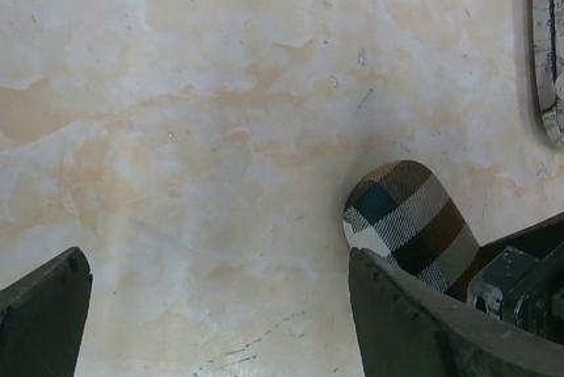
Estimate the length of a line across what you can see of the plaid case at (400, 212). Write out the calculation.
Real size ≈ 7.6 cm
Edge pixels: (354, 189), (477, 251)
Apparent size = √((477 − 354)² + (251 − 189)²) = 138 px
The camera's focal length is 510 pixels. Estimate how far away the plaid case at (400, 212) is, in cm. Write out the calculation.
Depth = focal length × real size ÷ apparent size = 510 × 7.6 ÷ 138 = 28.1 cm
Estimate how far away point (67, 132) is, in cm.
24.2
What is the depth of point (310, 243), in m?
0.280
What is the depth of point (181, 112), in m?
0.261
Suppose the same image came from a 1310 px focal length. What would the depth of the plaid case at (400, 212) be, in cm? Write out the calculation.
Depth = focal length × real size ÷ apparent size = 1310 × 7.6 ÷ 138 = 72.1 cm
